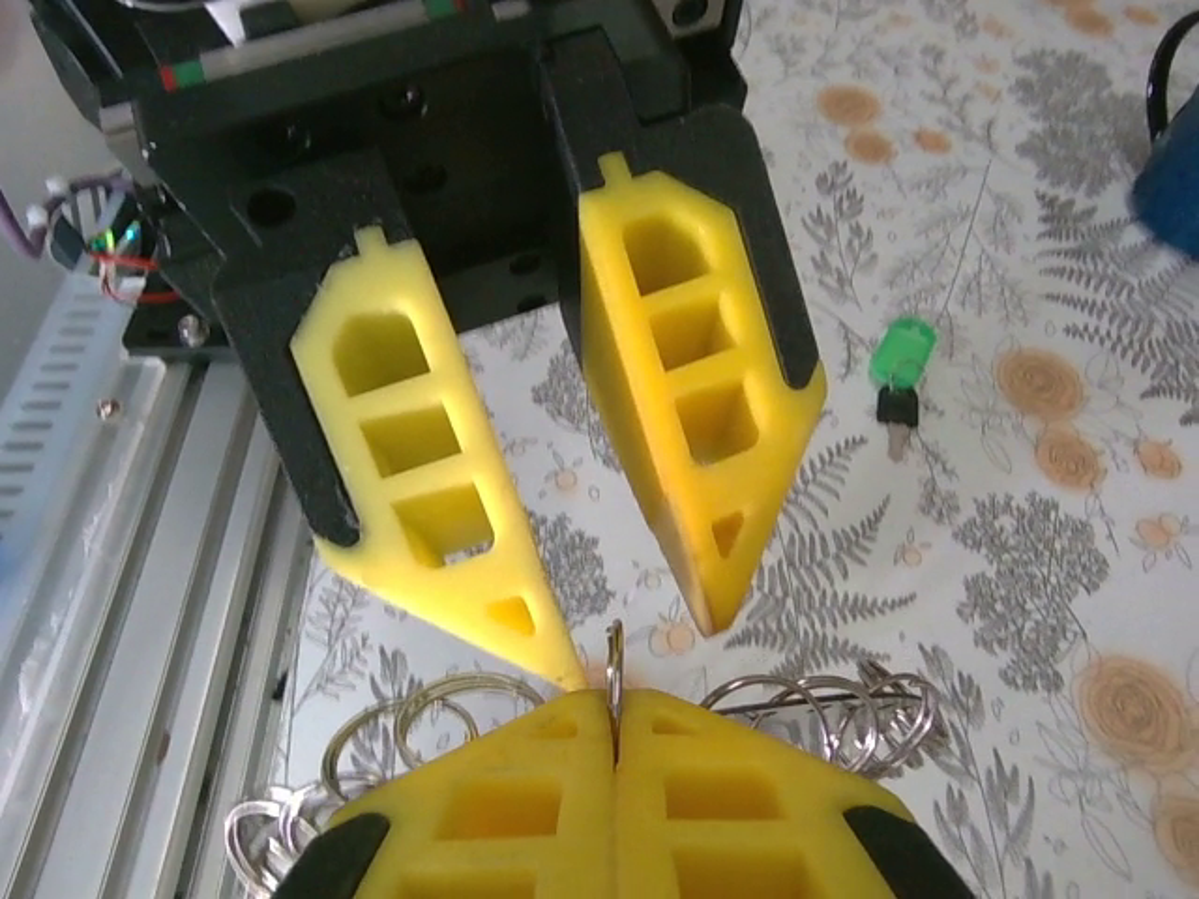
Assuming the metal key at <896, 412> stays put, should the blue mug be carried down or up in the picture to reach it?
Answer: down
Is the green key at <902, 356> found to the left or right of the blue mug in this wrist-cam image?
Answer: left
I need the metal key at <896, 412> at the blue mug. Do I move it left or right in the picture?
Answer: right
